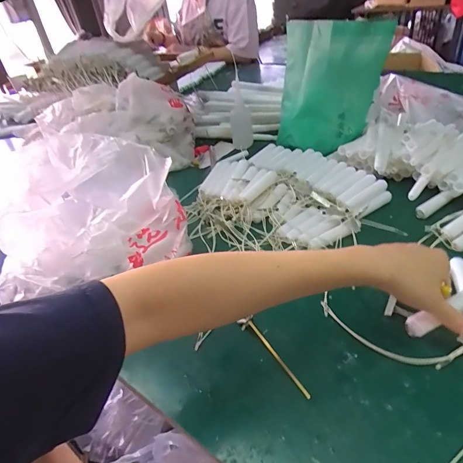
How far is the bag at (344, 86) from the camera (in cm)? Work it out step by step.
Opposite edges: (325, 19), (325, 154)
True size: about 26.9 cm
Apparent size = 154 - 19 = 135 px
Focal length: about 340 px
Depth = focal length * true size / apparent size = 340 * 26.9 / 135 = 67.7 cm
